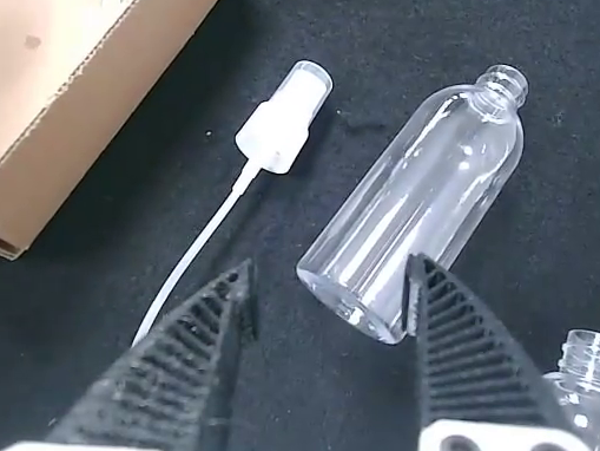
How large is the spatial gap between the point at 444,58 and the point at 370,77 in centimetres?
3.3

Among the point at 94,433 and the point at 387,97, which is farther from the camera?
the point at 387,97

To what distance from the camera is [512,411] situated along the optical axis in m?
0.089

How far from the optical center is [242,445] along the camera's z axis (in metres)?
0.182

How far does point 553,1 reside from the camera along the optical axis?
0.232 meters

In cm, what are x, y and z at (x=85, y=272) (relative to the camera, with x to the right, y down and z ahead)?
(-7.7, 1.7, 19.5)

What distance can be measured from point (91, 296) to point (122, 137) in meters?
0.062

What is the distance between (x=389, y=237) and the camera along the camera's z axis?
17.4 centimetres

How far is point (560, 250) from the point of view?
202mm

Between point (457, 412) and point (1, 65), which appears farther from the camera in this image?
point (1, 65)

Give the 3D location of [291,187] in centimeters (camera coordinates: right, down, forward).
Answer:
(-0.3, -1.5, 20.6)

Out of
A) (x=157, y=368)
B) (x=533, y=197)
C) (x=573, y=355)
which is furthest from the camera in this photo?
(x=533, y=197)

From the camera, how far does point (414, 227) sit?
0.177 meters

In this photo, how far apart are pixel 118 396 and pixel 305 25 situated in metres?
0.175

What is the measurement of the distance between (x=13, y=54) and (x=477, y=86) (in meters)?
0.184

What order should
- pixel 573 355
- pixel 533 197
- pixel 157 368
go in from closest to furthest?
pixel 157 368
pixel 573 355
pixel 533 197

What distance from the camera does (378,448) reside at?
183 millimetres

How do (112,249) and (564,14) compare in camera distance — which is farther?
(564,14)

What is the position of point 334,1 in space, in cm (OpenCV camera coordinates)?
(1.5, -9.6, 22.8)

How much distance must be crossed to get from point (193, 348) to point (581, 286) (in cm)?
15.5

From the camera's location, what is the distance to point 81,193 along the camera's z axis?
0.665 ft

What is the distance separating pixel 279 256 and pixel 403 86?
0.287ft

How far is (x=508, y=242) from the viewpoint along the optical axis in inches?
7.98
